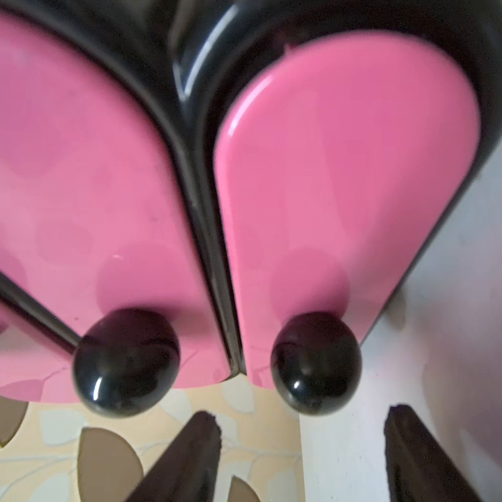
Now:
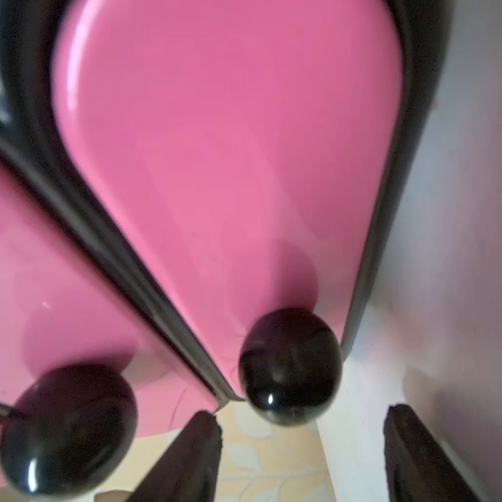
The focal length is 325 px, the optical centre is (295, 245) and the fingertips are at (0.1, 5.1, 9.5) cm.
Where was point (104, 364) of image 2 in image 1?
[160, 313]
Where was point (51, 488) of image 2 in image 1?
[107, 403]
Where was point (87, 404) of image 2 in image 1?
[145, 344]
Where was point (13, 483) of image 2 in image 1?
[80, 392]
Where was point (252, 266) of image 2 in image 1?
[302, 272]
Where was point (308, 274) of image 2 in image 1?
[343, 288]
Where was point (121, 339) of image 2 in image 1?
[183, 296]
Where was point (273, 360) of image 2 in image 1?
[304, 355]
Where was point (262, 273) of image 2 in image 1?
[308, 280]
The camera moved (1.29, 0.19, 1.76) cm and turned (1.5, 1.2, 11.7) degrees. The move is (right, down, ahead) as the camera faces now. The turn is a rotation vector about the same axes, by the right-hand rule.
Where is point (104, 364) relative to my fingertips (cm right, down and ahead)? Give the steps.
Match in image 1: (160, 313)
Lens distortion: small
With the camera's turn undone = (160, 313) rotated by (-1.5, -1.2, -11.7) degrees = (169, 350)
Disparity in x = 169 - 104 = 65 px
Pixels from centre = 169 - 295 = -126 px
Depth = (focal length · move right - pixels from centre · move ahead) / disparity = (325 · 1.29 - (-126) · 1.76) / 65 = (419.25 - (-221.76)) / 65 = 641.01 / 65 = 9.9 cm
Right of the camera ≈ -5.8 cm
Down from the camera ≈ 3.4 cm
From the fingertips = (right, down, depth) - fingertips = (-5.8, 3.4, 9.9) - (0.1, 5.1, 9.5) = (-5.9, -1.7, 0.4) cm
Between the fingers? no
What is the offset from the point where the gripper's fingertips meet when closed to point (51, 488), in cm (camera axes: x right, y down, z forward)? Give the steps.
Match in image 1: (107, 403)
Lens distortion: small
With the camera's turn undone = (107, 403) rotated by (-1.5, -1.2, -11.7) degrees = (133, 452)
Disparity in x = 133 - 51 = 82 px
Pixels from centre = 133 - 295 = -162 px
Depth = (focal length · move right - pixels from centre · move ahead) / disparity = (325 · 1.29 - (-162) · 1.76) / 82 = (419.25 - (-285.12)) / 82 = 704.37 / 82 = 8.6 cm
Right of the camera ≈ -6.5 cm
Down from the camera ≈ 6.0 cm
From the fingertips = (right, down, depth) - fingertips = (-6.5, 6.0, 8.6) - (0.1, 5.1, 9.5) = (-6.6, 0.9, -0.9) cm
Between the fingers? no
